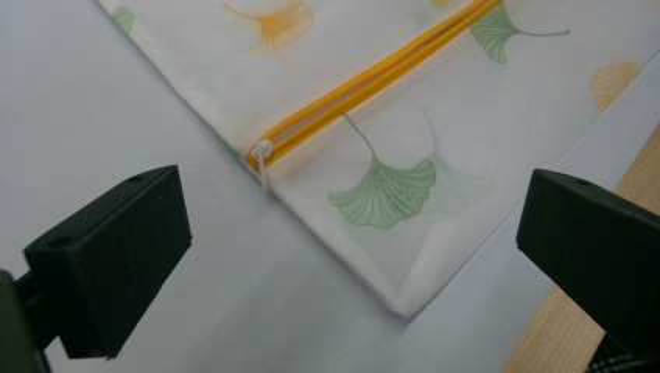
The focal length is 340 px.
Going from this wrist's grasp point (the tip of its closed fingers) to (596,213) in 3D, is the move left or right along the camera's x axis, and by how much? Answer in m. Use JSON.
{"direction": "right", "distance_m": 0.045}

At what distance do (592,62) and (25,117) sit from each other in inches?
12.69

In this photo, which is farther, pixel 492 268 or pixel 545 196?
pixel 492 268

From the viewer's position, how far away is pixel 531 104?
0.19m

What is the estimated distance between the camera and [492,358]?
0.13m

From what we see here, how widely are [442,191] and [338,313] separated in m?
0.07

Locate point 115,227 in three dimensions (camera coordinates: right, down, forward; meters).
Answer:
(-0.042, 0.008, 0.065)

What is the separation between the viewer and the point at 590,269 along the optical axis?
0.07 meters

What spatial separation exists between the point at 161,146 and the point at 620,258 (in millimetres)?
179

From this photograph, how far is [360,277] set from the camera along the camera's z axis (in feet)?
0.47

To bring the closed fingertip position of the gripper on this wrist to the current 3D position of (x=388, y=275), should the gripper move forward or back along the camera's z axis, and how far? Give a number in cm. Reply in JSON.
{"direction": "forward", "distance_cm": 3.1}

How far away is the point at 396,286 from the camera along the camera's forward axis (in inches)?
5.53

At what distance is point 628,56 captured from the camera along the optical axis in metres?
0.21

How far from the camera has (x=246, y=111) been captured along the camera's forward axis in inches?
7.11

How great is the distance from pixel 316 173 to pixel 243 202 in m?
0.04

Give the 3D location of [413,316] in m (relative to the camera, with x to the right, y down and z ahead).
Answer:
(0.033, 0.052, 0.136)

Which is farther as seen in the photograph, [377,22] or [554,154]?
[377,22]

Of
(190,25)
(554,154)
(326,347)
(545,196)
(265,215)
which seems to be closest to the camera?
(545,196)

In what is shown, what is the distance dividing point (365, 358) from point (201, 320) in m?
0.07

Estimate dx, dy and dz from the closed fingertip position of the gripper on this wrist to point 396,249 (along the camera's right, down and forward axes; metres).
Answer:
(0.019, 0.026, 0.037)

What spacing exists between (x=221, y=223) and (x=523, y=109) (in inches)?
6.74

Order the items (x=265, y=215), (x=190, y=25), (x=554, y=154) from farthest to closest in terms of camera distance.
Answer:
(x=190, y=25), (x=554, y=154), (x=265, y=215)

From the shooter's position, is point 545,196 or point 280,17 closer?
point 545,196

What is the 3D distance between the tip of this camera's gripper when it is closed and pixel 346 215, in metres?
0.04

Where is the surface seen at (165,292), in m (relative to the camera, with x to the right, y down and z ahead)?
(-0.067, 0.043, 0.137)

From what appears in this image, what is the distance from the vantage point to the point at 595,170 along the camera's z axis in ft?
0.56

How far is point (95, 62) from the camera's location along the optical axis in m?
0.20
